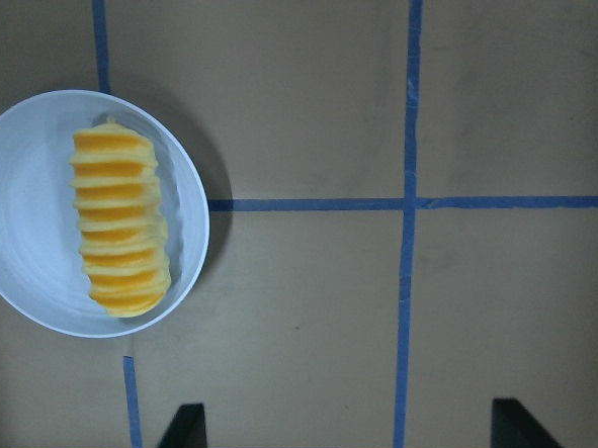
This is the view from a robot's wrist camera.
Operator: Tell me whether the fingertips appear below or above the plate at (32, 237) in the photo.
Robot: below
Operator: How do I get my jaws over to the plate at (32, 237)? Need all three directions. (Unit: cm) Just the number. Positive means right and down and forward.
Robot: -25.1, -3.5, +24.7
